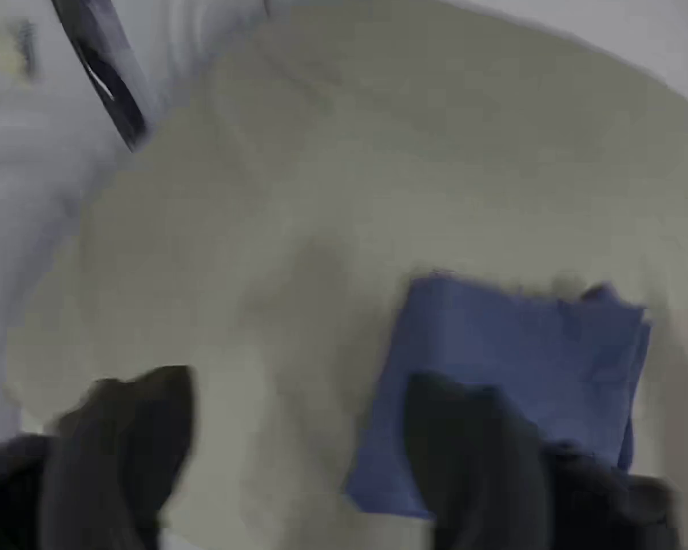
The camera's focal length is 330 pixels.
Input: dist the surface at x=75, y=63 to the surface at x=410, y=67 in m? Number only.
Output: 0.509
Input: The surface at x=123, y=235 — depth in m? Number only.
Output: 0.290
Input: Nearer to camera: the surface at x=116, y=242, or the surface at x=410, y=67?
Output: surface at x=116, y=242
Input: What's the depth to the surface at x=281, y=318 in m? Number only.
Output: 0.254
